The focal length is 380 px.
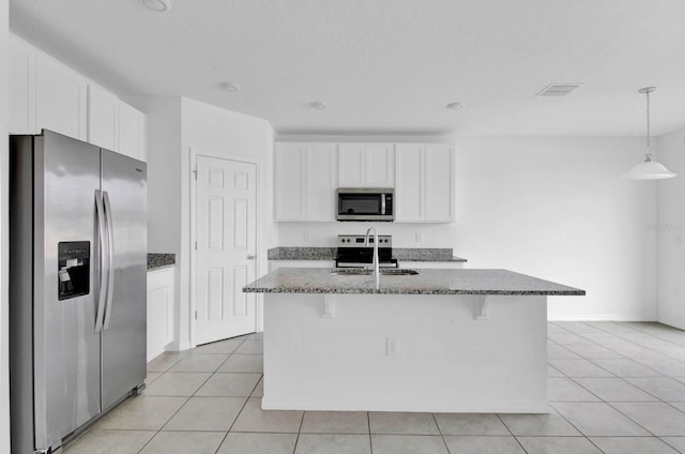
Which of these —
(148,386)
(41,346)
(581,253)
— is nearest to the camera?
(41,346)

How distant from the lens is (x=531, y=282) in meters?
2.47

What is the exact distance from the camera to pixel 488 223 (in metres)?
5.08

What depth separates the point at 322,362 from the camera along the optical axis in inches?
98.3

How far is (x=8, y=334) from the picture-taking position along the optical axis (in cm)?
178

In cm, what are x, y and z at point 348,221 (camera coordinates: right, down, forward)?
(7, -7, 475)

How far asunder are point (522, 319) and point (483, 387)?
0.51m

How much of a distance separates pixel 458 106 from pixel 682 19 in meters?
1.83

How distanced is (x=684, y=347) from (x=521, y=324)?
2830 mm

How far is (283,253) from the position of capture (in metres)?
4.95

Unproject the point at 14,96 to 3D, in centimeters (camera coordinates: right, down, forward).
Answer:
(-201, -80, 230)

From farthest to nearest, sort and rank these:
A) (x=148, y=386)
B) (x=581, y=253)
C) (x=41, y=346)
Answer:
(x=581, y=253) > (x=148, y=386) > (x=41, y=346)

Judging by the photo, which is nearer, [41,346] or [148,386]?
[41,346]

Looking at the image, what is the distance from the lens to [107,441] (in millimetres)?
2131

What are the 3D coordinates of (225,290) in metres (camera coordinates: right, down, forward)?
(-1.24, 0.68, 3.98)

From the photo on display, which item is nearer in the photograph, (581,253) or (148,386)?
(148,386)

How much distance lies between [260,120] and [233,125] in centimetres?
37

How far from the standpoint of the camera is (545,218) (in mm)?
5047

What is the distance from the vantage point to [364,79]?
3182mm

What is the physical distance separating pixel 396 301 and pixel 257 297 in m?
2.28

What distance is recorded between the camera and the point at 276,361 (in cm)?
250

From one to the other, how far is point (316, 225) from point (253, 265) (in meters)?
1.16

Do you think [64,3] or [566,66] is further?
[566,66]
